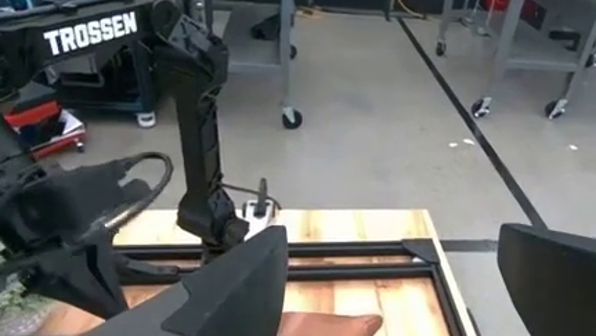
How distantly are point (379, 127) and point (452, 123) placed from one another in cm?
51.0

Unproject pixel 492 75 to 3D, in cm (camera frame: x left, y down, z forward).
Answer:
(-129.0, -61.3, 281.8)

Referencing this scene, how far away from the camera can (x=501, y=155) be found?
2.520 m

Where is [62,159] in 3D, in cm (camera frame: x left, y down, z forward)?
(112.5, -4.1, 229.7)

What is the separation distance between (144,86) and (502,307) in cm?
212.1

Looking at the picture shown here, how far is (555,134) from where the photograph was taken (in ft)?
9.036

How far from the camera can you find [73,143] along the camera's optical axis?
2348mm

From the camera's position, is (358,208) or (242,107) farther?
(242,107)

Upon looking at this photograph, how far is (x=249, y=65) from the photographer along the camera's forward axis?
2520 mm

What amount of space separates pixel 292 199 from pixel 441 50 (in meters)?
2.420

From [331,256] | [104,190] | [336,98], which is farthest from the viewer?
[336,98]

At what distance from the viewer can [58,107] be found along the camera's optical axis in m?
2.313

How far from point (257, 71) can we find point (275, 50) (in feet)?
0.831

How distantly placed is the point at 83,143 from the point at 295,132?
110.6 cm

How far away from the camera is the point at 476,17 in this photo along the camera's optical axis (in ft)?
13.036

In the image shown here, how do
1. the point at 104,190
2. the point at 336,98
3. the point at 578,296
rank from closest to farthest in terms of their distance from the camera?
1. the point at 578,296
2. the point at 104,190
3. the point at 336,98

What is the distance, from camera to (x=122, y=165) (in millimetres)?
373

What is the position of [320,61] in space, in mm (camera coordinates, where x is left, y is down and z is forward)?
(-186, -848, 3560)

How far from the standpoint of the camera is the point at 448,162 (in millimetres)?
2442

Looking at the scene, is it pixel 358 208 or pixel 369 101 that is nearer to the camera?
pixel 358 208

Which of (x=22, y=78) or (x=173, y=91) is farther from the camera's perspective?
(x=173, y=91)

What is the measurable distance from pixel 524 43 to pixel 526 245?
3.491 m

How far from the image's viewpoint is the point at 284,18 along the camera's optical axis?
2.410 metres
